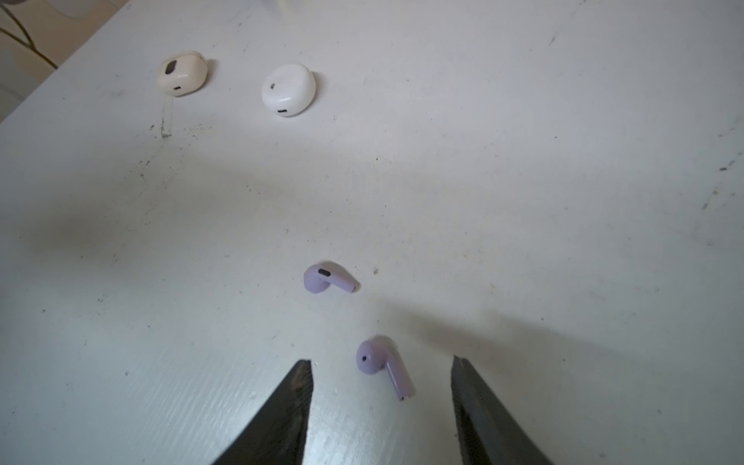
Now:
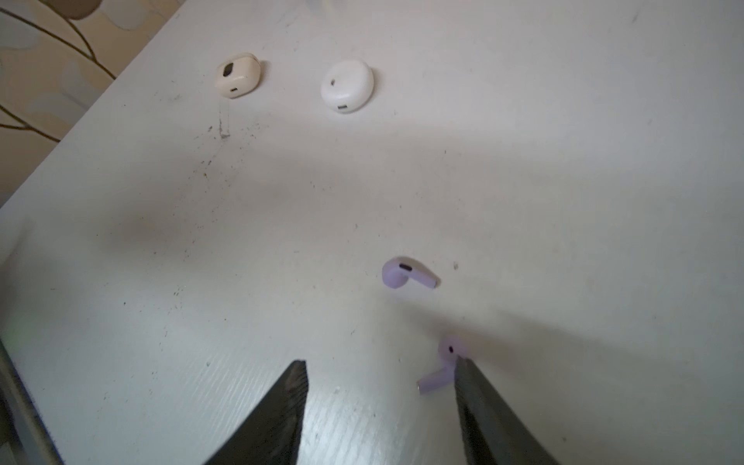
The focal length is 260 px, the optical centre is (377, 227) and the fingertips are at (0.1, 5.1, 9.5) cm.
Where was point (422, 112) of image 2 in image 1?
[360, 119]
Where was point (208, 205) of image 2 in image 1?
[142, 208]
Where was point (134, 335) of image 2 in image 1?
[52, 344]
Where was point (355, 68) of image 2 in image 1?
[296, 72]
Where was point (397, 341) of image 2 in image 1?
[314, 346]
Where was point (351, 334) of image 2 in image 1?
[272, 339]
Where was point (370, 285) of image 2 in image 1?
[294, 289]
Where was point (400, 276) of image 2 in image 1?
[320, 281]
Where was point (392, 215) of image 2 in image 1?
[321, 220]
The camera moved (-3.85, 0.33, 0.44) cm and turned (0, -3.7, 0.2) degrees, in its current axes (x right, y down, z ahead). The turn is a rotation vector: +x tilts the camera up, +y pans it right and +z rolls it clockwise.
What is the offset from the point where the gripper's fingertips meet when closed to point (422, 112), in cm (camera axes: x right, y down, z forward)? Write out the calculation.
Match in image 1: (360, 119)
Lens distortion: small
Corrected for the turn = (360, 119) rotated by (0, 3.7, -0.2) degrees = (376, 119)
Disparity in x = 376 − 422 = -46 px
Pixels from centre = 376 − 377 = -1 px
Depth = (focal length × move right − pixels from centre × move ahead) ÷ disparity = (260 × (-3.85) − (-1) × 0.44) ÷ (-46) = (-1001 − (-0.44)) ÷ (-46) = -1000.56 ÷ (-46) = 21.8 cm
Right of the camera ≈ 3.8 cm
Down from the camera ≈ -8.9 cm
Offset = (right, down, depth) − fingertips = (3.8, -8.9, 21.8) − (0.1, 5.1, 9.5) = (3.7, -14.0, 12.3) cm
Between the fingers? no
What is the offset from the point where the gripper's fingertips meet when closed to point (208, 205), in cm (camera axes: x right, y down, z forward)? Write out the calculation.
Match in image 1: (142, 208)
Lens distortion: small
Corrected for the turn = (142, 208) rotated by (0, 3.7, -0.2) degrees = (171, 210)
Disparity in x = 171 − 208 = -37 px
Pixels from centre = 171 − 377 = -206 px
Depth = (focal length × move right − pixels from centre × move ahead) ÷ disparity = (260 × (-3.85) − (-206) × 0.44) ÷ (-37) = (-1001 − (-90.64)) ÷ (-37) = -910.36 ÷ (-37) = 24.6 cm
Right of the camera ≈ -16.0 cm
Down from the camera ≈ -1.9 cm
Offset = (right, down, depth) − fingertips = (-16.0, -1.9, 24.6) − (0.1, 5.1, 9.5) = (-16.1, -7.0, 15.1) cm
Between the fingers? no
